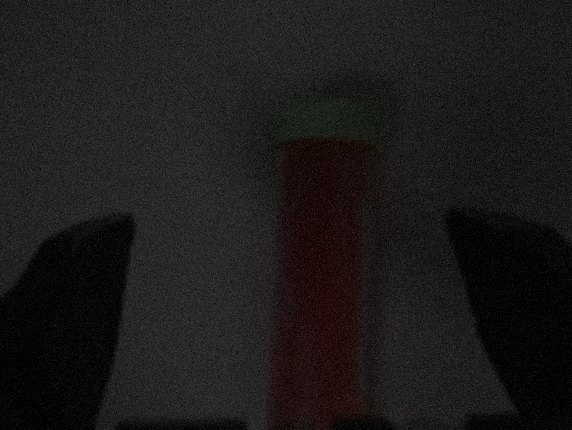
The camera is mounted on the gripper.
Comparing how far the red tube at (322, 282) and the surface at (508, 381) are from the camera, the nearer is the surface at (508, 381).
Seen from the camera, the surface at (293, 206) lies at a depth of 5.6 inches.
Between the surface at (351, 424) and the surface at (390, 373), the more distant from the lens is the surface at (390, 373).
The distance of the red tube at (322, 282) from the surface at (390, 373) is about 1.4 inches.
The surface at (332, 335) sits 5.4 inches from the camera.
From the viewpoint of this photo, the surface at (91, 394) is 3.0 inches away.
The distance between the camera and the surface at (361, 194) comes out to 5.6 inches.
